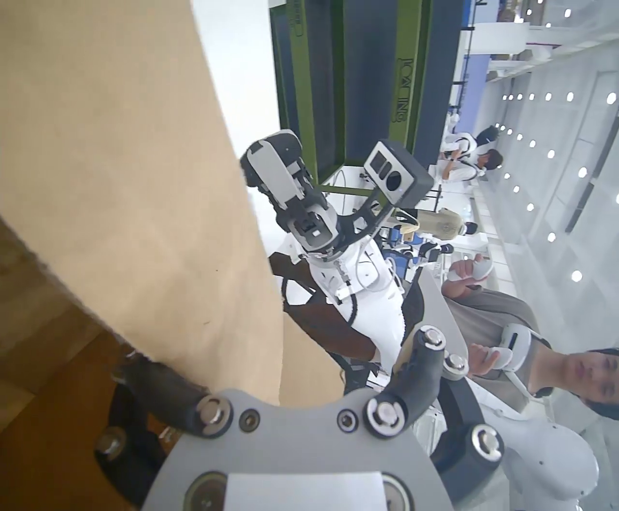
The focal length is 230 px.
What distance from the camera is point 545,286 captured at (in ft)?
10.12

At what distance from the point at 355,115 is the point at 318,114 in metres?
0.26

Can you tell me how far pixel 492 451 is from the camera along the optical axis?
0.06 m

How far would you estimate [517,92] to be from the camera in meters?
4.24

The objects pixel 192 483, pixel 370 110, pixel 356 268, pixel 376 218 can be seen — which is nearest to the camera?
pixel 192 483

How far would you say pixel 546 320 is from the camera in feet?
9.46

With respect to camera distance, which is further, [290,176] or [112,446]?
[290,176]

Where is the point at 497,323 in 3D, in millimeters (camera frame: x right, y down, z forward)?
(693, 230, 777)

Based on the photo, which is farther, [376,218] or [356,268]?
[356,268]

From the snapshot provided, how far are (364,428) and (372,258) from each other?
301 millimetres

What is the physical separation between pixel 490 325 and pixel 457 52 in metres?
1.06

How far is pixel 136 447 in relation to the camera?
0.07 m

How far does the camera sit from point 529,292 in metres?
3.29

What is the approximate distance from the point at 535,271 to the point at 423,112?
396.4cm

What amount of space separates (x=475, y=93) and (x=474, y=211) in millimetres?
2254

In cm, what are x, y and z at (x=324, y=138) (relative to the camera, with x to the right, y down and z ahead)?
(10.0, -50.3, 96.6)

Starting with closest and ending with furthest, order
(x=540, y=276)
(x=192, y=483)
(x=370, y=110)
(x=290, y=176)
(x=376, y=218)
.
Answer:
1. (x=192, y=483)
2. (x=290, y=176)
3. (x=376, y=218)
4. (x=370, y=110)
5. (x=540, y=276)

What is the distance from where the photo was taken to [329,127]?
996 millimetres

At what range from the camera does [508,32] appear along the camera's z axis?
9.689ft

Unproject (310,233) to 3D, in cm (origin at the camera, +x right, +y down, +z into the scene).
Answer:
(1.0, -2.4, 23.0)

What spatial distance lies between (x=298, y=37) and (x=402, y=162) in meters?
0.74

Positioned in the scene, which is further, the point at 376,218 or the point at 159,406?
the point at 376,218

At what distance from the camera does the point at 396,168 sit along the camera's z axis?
0.21 metres
